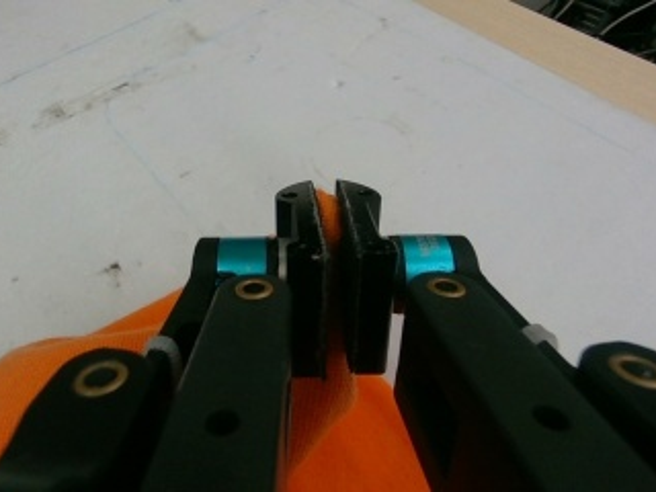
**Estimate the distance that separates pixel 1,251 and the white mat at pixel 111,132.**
8.3 centimeters

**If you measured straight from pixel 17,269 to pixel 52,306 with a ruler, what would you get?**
2.9 centimeters

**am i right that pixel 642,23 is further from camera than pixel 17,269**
Yes

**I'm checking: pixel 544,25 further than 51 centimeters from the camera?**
No

